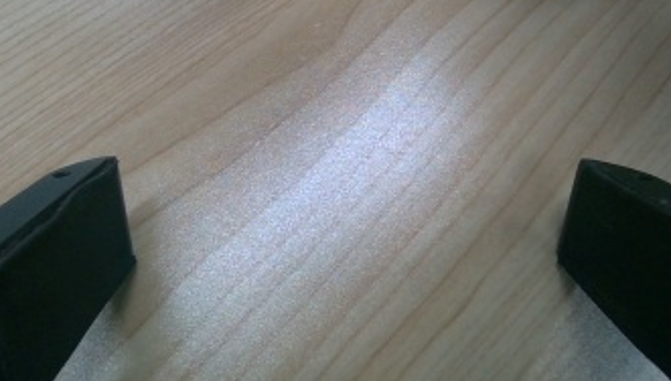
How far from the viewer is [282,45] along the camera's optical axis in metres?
0.117

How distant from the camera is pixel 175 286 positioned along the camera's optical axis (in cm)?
9.2

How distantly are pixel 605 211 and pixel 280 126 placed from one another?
0.229 ft

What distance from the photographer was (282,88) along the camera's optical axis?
112mm

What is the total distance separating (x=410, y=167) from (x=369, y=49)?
0.117ft

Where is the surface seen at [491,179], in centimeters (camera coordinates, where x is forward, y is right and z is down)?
(10.6, 3.7, -0.3)

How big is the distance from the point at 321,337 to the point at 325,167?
0.038 m

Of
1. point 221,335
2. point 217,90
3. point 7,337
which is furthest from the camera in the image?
point 217,90

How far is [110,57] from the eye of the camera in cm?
11.2

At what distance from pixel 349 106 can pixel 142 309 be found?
0.067 meters

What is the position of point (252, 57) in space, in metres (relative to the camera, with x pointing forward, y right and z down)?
(0.115, -0.022, -0.035)

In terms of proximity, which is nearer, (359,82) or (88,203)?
(88,203)

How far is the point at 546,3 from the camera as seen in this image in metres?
0.127

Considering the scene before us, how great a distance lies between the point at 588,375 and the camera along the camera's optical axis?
0.299 feet

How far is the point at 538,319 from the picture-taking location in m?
0.094

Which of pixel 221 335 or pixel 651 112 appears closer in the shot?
pixel 221 335

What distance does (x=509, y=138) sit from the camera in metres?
0.110

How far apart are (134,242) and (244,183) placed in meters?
0.027

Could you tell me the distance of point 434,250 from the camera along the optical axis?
0.098 metres

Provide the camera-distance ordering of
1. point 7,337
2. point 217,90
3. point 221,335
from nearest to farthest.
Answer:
point 7,337, point 221,335, point 217,90

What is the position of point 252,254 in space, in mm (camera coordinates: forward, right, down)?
(96, -18, 14)

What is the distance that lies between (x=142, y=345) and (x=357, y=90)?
7.7 centimetres
